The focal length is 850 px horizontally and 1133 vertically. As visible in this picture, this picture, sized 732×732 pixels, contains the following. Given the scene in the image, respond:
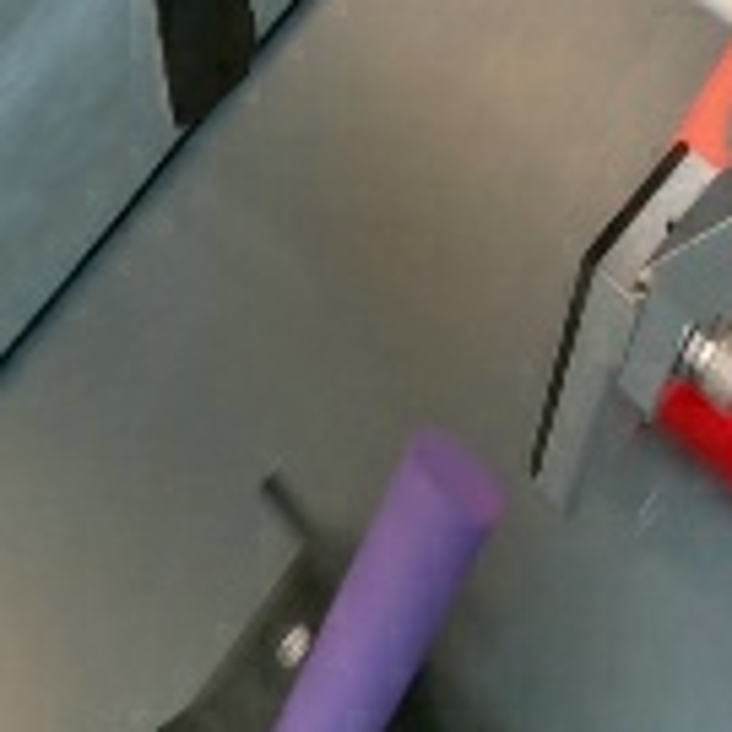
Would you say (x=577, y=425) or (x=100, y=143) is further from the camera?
(x=100, y=143)

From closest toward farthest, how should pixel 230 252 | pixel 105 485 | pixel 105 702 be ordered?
1. pixel 105 702
2. pixel 105 485
3. pixel 230 252

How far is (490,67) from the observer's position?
0.427m

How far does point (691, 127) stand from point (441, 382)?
0.129 m

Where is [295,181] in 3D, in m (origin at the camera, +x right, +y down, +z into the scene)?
(-0.036, -0.069, 0.427)

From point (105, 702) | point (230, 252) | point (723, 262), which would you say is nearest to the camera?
point (723, 262)

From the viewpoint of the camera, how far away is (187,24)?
145 mm

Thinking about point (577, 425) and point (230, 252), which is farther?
point (230, 252)

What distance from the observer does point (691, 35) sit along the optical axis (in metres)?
0.414

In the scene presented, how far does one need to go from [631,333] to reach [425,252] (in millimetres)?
297

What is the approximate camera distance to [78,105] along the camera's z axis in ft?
1.371

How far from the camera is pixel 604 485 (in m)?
0.358

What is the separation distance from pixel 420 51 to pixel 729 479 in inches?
8.47

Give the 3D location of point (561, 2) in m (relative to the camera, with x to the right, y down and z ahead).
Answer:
(0.097, -0.136, 0.431)

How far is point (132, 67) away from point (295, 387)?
0.492 ft

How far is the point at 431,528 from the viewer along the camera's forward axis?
24.9cm

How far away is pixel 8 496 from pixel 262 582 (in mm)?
135

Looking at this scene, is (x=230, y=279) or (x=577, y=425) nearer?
(x=577, y=425)

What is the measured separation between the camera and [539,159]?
408mm

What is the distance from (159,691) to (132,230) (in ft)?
0.581

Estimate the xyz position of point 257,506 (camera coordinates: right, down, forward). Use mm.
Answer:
(-49, 48, 381)

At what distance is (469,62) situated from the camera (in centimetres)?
43.0

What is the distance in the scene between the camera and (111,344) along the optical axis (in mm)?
418
